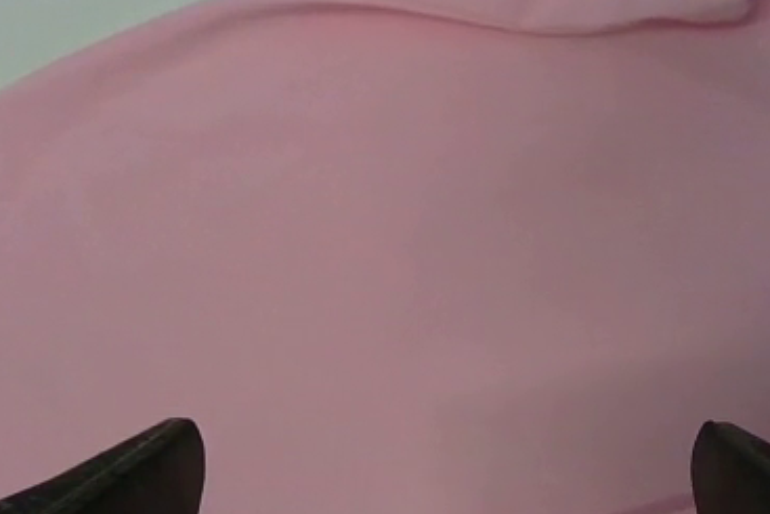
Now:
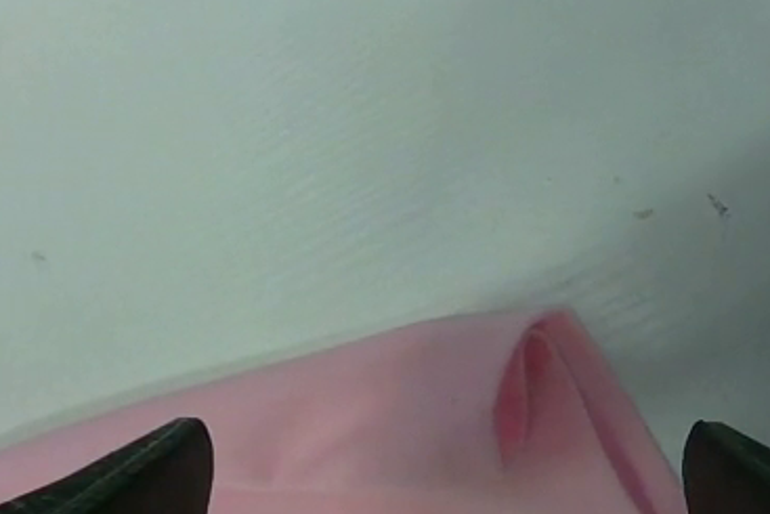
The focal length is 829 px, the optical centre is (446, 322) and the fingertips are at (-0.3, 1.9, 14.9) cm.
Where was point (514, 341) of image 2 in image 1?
out of view
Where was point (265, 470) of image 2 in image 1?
[520, 12]
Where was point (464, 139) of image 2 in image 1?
out of view
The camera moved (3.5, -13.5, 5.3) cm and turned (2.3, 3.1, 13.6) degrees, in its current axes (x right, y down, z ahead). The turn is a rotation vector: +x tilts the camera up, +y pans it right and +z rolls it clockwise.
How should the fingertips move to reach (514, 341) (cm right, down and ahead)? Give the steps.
In image 1: out of view, so can't triangulate
Depth by eye ≈ 21.0 cm
Right of the camera = (x − centre x) × depth ÷ focal length = (514 − 446) × 21.0 ÷ 829 = 1.7 cm
Down from the camera = (y − centre y) × depth ÷ focal length = (341 − 322) × 21.0 ÷ 829 = 0.5 cm
From the fingertips = (right, down, depth) − fingertips = (1.7, 0.5, 21.0) − (-0.3, 1.9, 14.9) = (2.0, -1.4, 6.1) cm
Between the fingers? no
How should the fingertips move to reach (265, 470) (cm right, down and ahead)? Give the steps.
In image 1: (520, 12)
Lens distortion: small
Corrected for the turn = (520, 12) rotated by (-2.3, -3.1, -13.6) degrees = (405, 46)
Shift in y = 46 − 470 = -424 px
Pixels from centre = 46 − 322 = -276 px
Depth = (focal length × move down − pixels from centre × move ahead) ÷ shift = (829 × (-13.5) − (-276) × 5.3) ÷ (-424) = (-11191.5 − (-1462.8)) ÷ (-424) = -9728.7 ÷ (-424) = 22.9 cm
Right of the camera = (x − centre x) × depth ÷ focal length = (265 − 446) × 22.9 ÷ 829 = -5.0 cm
Down from the camera = (y − centre y) × depth ÷ focal length = (470 − 322) × 22.9 ÷ 829 = 4.1 cm
From the fingertips = (right, down, depth) − fingertips = (-5.0, 4.1, 22.9) − (-0.3, 1.9, 14.9) = (-4.7, 2.2, 8.0) cm
Between the fingers? no
